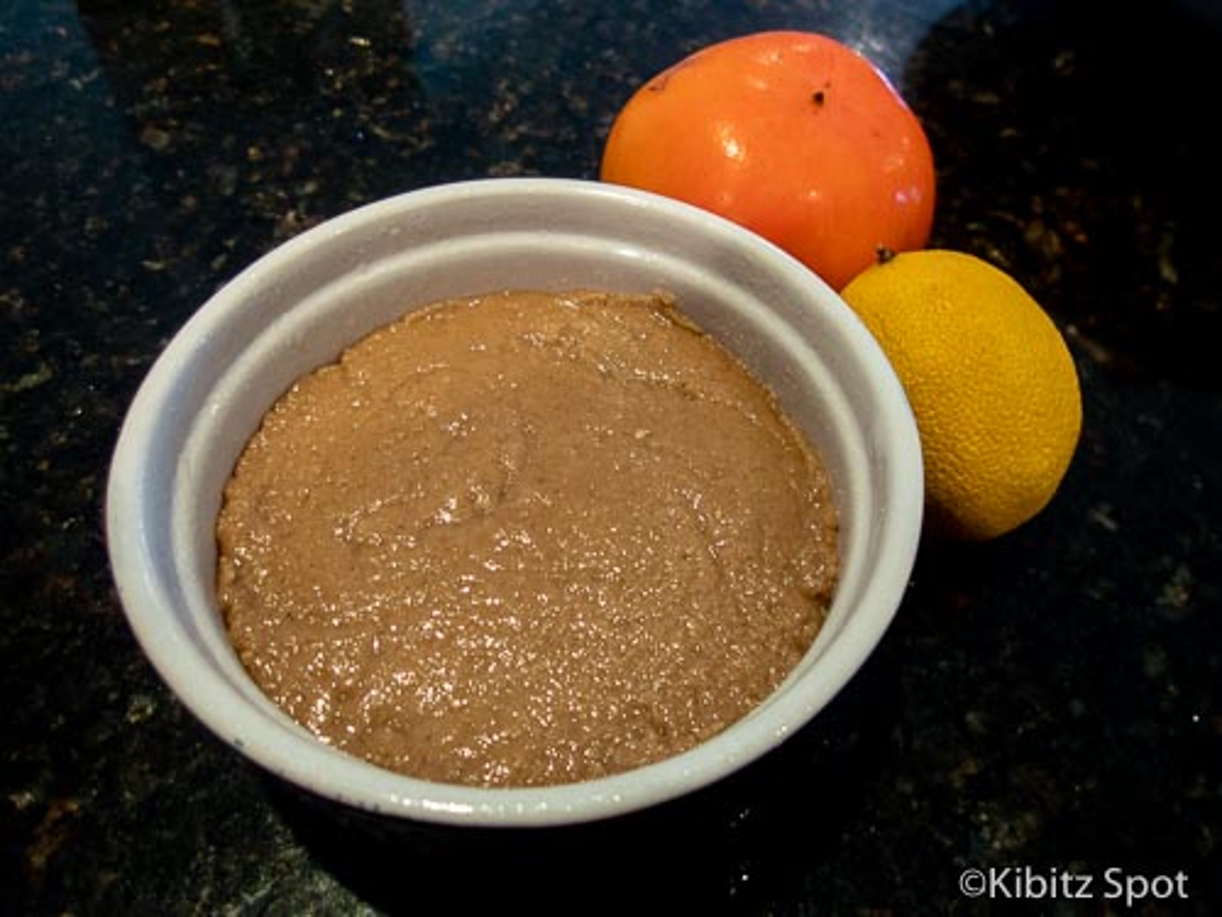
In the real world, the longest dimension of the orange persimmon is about 72mm.
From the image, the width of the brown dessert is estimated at 120mm.
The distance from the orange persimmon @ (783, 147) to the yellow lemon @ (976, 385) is 73mm.
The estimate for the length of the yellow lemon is 59mm.
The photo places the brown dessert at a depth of 312mm.
